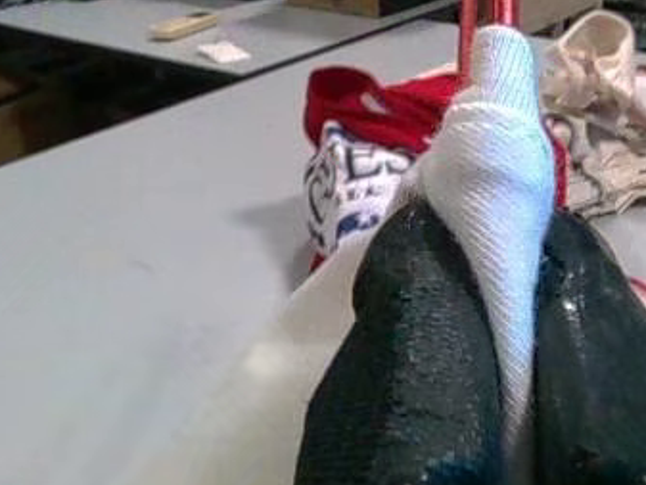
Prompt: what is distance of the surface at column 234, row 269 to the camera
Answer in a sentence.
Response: Measured from the camera, the surface at column 234, row 269 is 62.3 cm away.

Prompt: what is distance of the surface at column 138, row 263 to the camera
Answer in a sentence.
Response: Measured from the camera, the surface at column 138, row 263 is 64.2 cm away.

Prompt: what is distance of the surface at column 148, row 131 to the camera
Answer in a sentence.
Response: Measured from the camera, the surface at column 148, row 131 is 89.9 cm away.

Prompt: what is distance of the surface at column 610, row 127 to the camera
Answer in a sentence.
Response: Measured from the camera, the surface at column 610, row 127 is 69.8 cm away.

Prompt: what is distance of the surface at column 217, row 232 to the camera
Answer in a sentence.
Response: Measured from the camera, the surface at column 217, row 232 is 67.7 cm away.

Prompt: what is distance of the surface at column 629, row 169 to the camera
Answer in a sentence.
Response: Measured from the camera, the surface at column 629, row 169 is 68.8 cm away.

